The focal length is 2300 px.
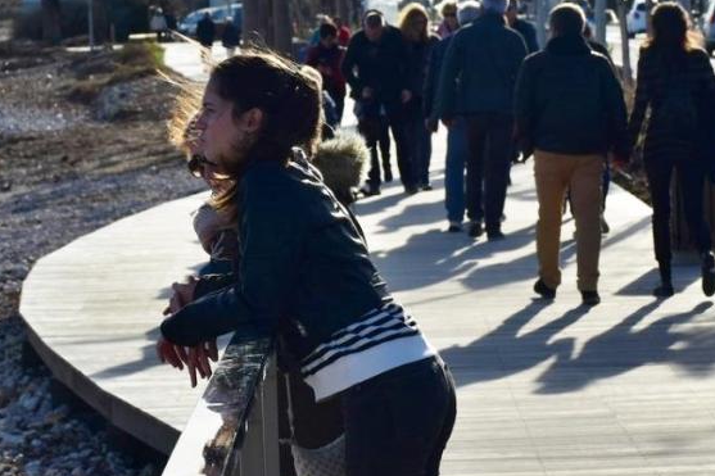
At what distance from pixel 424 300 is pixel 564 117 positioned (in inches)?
65.9

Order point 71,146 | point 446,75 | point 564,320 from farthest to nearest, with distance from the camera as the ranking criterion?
point 71,146, point 446,75, point 564,320

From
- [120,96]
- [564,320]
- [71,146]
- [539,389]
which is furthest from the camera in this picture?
[120,96]

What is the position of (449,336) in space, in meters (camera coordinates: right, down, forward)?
(0.51, 0.55, 12.74)

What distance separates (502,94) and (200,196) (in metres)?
8.67

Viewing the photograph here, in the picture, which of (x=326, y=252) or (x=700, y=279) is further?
(x=700, y=279)

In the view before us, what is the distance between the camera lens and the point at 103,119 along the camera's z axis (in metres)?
55.1

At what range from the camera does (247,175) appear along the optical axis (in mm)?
4542

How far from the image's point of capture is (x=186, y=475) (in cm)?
343

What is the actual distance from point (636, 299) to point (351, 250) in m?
9.68

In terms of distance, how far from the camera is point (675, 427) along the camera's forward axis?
32.2 feet

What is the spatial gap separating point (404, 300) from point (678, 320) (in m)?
1.97

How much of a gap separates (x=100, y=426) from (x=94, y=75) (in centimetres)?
6408

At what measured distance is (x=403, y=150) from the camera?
22479mm

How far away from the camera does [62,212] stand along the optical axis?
91.4 feet

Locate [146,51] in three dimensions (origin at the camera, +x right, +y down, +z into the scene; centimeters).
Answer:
(-684, -605, 7556)

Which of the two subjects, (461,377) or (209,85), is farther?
(461,377)

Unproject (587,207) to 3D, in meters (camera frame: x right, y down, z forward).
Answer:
(1.35, -0.18, 13.50)

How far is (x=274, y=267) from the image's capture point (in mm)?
4467

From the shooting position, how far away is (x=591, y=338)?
12.6 m

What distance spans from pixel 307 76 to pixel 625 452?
15.9ft

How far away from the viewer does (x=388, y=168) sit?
23652 mm

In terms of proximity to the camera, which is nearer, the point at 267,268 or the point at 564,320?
the point at 267,268
